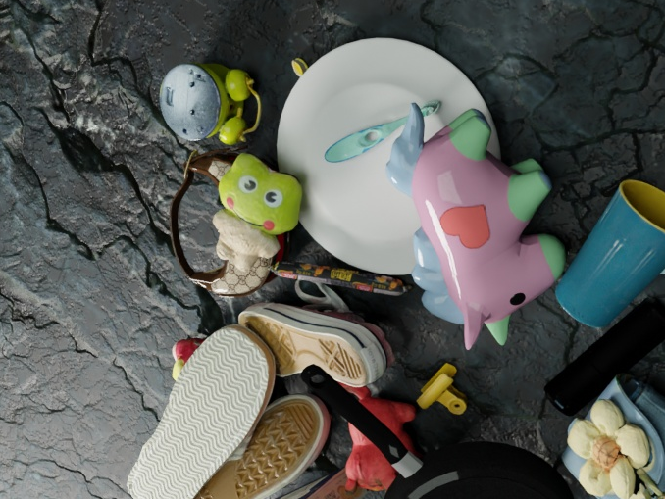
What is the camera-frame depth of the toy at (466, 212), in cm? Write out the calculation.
Edges: (412, 106), (472, 347)
Physical size across the line of sight ≈ 23.1 cm
Apparent size = √((472 - 412)² + (347 - 106)²) = 248 px
Focal length ≈ 900 px
Depth = focal length · physical size / apparent size = 900 · 23.1 / 248 = 83.8 cm
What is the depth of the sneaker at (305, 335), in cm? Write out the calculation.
Edges: (267, 302), (369, 387)
Physical size across the line of sight ≈ 14.4 cm
Apparent size = √((369 - 267)² + (387 - 302)²) = 133 px
Depth = focal length · physical size / apparent size = 900 · 14.4 / 133 = 97.4 cm
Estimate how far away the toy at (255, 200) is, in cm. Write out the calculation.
Edges: (219, 177), (298, 223)
Physical size across the line of sight ≈ 9.4 cm
Apparent size = √((298 - 219)² + (223 - 177)²) = 91 px
Depth = focal length · physical size / apparent size = 900 · 9.4 / 91 = 93.0 cm
